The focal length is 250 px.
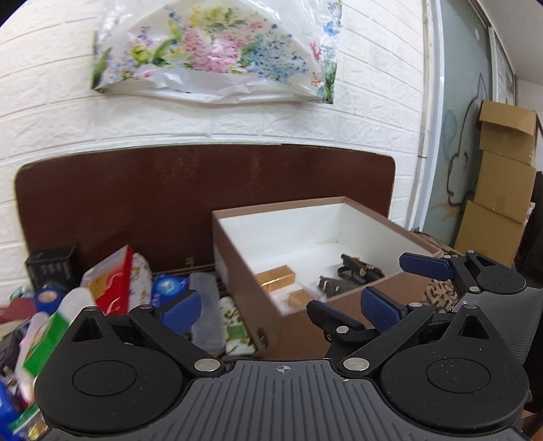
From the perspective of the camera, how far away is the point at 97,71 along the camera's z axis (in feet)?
0.778

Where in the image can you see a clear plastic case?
(205, 305)

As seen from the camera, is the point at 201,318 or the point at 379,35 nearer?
the point at 201,318

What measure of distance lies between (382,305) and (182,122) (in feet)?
1.345

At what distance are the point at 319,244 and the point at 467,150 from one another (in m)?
0.998

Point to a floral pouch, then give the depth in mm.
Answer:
(238, 326), 342 mm

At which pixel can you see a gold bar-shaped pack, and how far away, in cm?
[277, 282], 43.1 cm

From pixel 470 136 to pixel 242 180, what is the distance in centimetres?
117.5

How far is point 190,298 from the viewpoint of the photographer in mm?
123

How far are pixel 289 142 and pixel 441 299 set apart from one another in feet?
1.481

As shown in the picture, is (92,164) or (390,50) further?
(390,50)

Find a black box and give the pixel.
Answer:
(51, 268)

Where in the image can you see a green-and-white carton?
(44, 343)

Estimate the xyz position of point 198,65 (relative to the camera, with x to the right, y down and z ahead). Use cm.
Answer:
(-13.4, -26.5, 32.8)

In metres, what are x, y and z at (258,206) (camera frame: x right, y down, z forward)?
(-0.042, -0.046, 0.467)

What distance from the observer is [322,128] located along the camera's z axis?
20.93 inches

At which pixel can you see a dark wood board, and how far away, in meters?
(204, 197), 0.423 meters

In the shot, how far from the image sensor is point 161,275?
1.288ft

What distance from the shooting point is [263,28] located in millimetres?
309

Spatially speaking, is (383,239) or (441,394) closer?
(441,394)

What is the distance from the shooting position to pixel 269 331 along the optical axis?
262 millimetres

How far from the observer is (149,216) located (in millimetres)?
386

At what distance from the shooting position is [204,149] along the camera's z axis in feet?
1.293
